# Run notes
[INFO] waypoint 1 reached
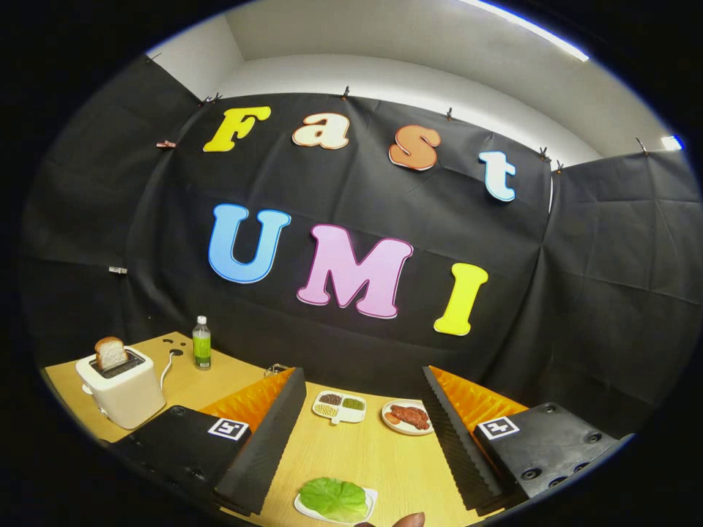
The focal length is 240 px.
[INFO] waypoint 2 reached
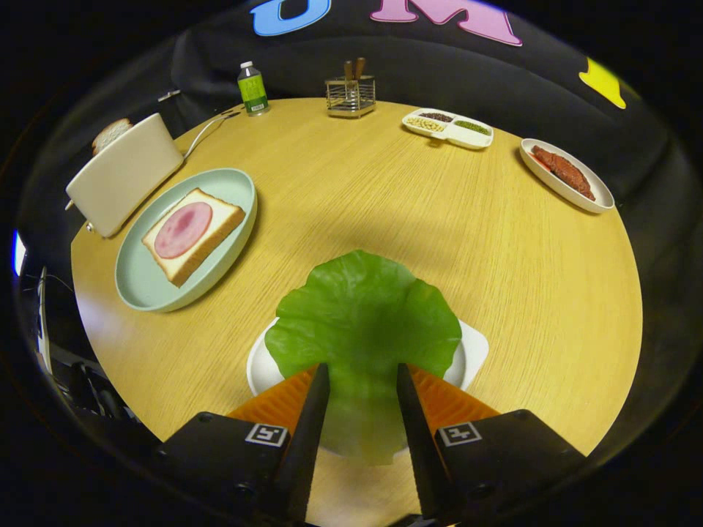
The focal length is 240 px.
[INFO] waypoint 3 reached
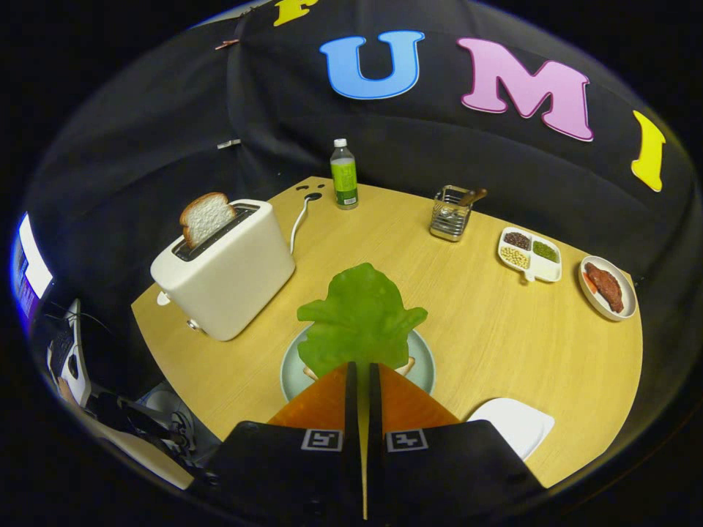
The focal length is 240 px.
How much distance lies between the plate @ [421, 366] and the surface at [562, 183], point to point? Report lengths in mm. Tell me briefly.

Around 606 mm.

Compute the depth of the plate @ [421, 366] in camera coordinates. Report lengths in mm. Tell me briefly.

Roughly 275 mm from the viewpoint.

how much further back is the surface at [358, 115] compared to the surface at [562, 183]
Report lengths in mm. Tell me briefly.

192 mm, approximately.

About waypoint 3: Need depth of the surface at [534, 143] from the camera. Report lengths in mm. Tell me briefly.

Maybe 382 mm.

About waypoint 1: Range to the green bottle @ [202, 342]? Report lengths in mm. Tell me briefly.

Roughly 605 mm from the viewpoint.

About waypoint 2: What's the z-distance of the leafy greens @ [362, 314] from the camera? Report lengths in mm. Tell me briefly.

Depth: 162 mm.

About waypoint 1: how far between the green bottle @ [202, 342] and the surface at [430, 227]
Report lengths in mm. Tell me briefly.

871 mm

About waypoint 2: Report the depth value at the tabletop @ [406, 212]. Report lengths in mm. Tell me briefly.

237 mm, roughly.

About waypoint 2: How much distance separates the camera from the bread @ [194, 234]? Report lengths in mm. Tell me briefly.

Estimated at 216 mm.

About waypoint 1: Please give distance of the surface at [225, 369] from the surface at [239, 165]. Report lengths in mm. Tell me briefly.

The distance is about 883 mm.

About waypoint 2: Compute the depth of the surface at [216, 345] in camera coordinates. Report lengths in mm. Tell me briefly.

Roughly 174 mm.

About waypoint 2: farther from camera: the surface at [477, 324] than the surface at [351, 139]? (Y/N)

N

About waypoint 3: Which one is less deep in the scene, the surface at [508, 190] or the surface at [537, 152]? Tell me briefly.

The surface at [537, 152] is the nearer one.

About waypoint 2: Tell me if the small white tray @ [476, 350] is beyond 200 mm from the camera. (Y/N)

N

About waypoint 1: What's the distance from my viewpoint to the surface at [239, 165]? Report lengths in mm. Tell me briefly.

Estimated at 834 mm.

